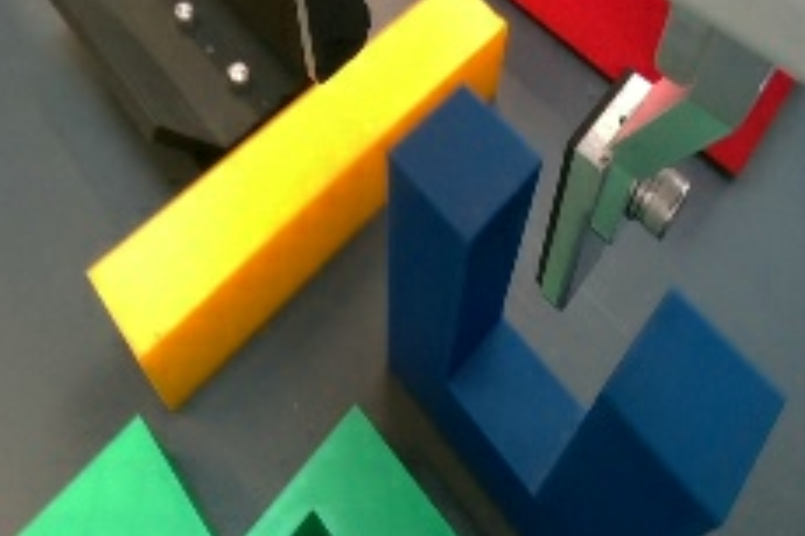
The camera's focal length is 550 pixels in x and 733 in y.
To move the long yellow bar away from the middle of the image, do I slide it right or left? left
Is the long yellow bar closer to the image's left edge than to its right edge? yes
